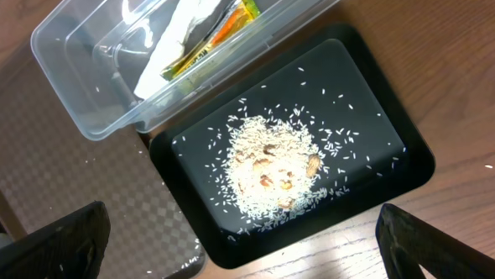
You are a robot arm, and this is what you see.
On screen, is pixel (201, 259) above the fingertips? No.
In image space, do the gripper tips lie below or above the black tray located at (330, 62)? Below.
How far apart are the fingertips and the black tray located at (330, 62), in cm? About 25.8 cm.
